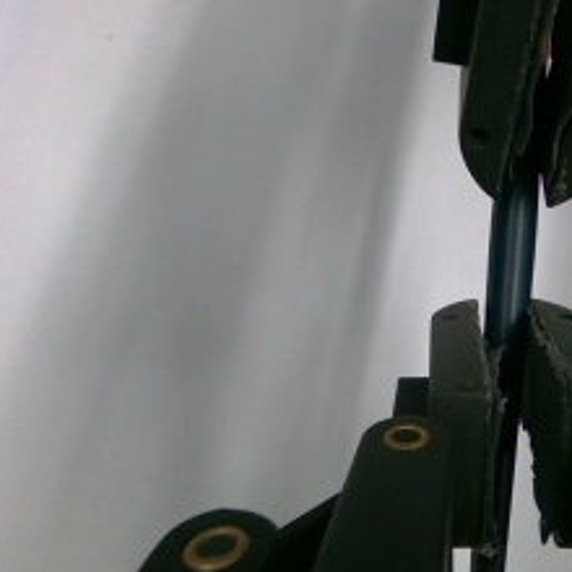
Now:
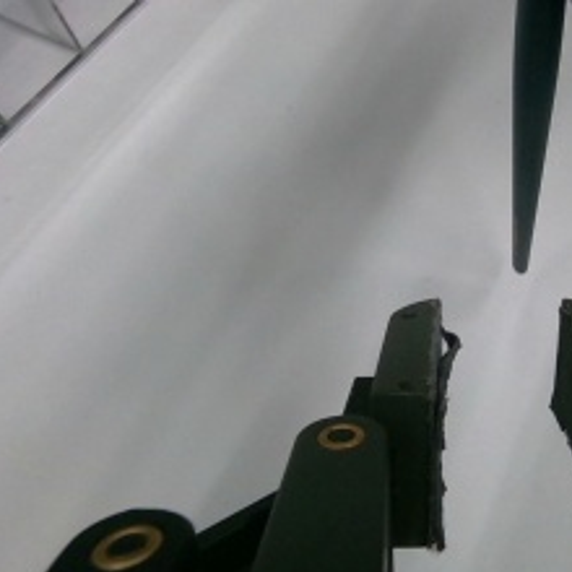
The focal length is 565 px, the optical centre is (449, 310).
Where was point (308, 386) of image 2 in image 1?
[205, 347]
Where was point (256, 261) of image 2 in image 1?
[114, 227]
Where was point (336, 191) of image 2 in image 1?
[187, 129]
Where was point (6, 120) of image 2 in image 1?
out of view
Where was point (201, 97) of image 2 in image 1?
out of view
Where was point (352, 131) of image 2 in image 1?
[189, 57]
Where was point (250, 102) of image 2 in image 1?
[61, 45]
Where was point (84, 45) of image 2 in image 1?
out of view
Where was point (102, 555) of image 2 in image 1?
on the gripper
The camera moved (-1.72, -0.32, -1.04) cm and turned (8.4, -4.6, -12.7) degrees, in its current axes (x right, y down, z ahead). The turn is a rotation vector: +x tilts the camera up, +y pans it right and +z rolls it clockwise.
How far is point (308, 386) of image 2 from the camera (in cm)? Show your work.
Same point in image 1: (205, 347)
Lens distortion: small
Corrected for the turn = (205, 347) rotated by (-8.4, 4.6, 12.7) degrees = (243, 379)
Disparity in x = 243 - 308 = -65 px
Pixels from centre = 243 - 449 = -206 px
Depth = (focal length * move right - pixels from centre * move ahead) / disparity = (565 * (-1.72) - (-206) * (-1.04)) / (-65) = (-971.8 - 214.24) / (-65) = -1186.04 / (-65) = 18.2 cm
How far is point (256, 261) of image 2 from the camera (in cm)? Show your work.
Same point in image 1: (114, 227)
Lens distortion: small
Corrected for the turn = (114, 227) rotated by (-8.4, 4.6, 12.7) degrees = (194, 249)
Disparity in x = 194 - 256 = -62 px
Pixels from centre = 194 - 449 = -255 px
Depth = (focal length * move right - pixels from centre * move ahead) / disparity = (565 * (-1.72) - (-255) * (-1.04)) / (-62) = (-971.8 - 265.2) / (-62) = -1237 / (-62) = 20.0 cm
